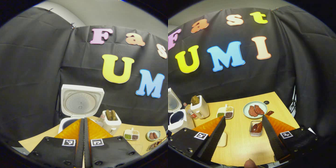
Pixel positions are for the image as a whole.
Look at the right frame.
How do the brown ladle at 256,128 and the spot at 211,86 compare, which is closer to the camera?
the brown ladle at 256,128
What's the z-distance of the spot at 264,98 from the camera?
roughly 0.705 meters
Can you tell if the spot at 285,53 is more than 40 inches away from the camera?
no
